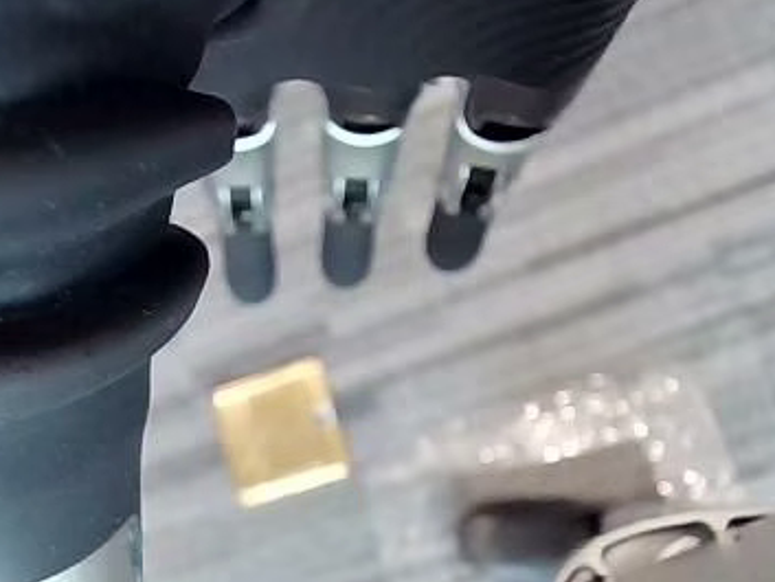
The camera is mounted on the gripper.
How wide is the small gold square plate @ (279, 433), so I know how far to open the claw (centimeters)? 11.6 cm
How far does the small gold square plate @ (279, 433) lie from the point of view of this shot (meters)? 0.622 m
